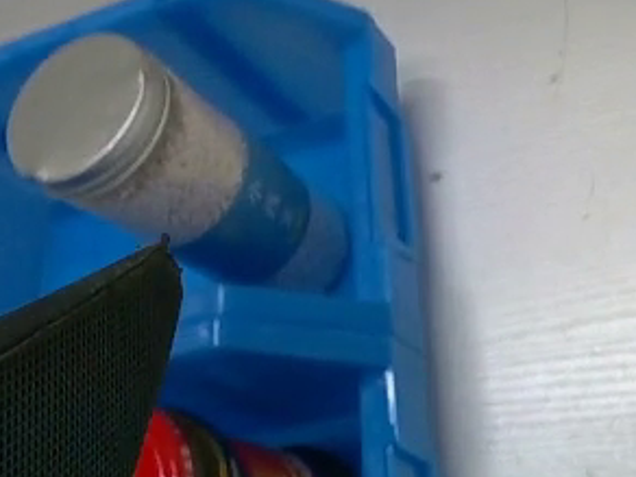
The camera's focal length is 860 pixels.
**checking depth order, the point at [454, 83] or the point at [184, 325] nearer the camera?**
Looking at the point at [454, 83] and the point at [184, 325], what sits nearer the lens is the point at [184, 325].

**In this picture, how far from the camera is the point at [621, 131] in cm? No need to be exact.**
The estimated depth of the point at [621, 131] from the camera is 36 cm.

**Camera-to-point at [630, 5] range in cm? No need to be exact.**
From where the picture was taken, the point at [630, 5] is about 38 cm away.

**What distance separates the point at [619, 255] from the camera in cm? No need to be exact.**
The distance from the camera to the point at [619, 255] is 34 cm.

